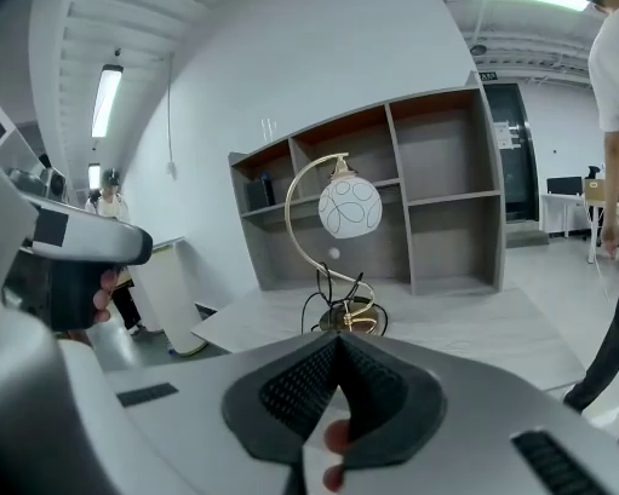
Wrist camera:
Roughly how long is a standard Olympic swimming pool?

50 metres

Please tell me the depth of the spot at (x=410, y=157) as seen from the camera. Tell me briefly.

About 457mm.

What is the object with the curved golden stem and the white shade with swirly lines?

A table lamp

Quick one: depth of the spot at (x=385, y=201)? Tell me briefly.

Its depth is about 524mm.

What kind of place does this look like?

It looks like an indoor office or workshop with white walls and strip lights on the ceiling.

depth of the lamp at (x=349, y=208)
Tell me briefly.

Roughly 298mm from the viewpoint.

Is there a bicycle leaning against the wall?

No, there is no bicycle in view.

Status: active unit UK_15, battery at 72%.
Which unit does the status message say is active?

UK_15

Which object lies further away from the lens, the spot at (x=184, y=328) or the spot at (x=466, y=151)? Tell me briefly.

Farther: the spot at (x=184, y=328)

